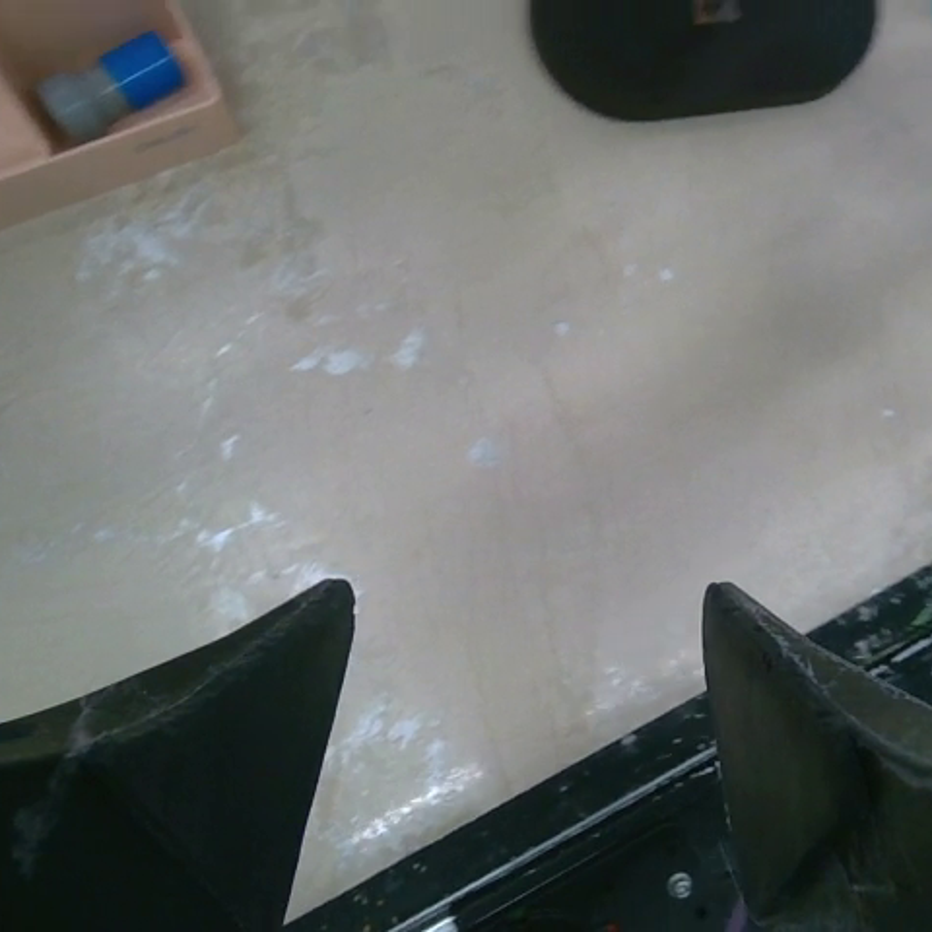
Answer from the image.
[request] Is the peach plastic slotted organizer at pixel (10, 169) leftward or rightward of the gripper? Tell me briefly.
[reply] Left.
[request] What is the projected distance from the fingertips to the peach plastic slotted organizer at pixel (10, 169) along the approach direction? Roughly is fine. Tell me briefly.
[reply] That'd be 26 cm.
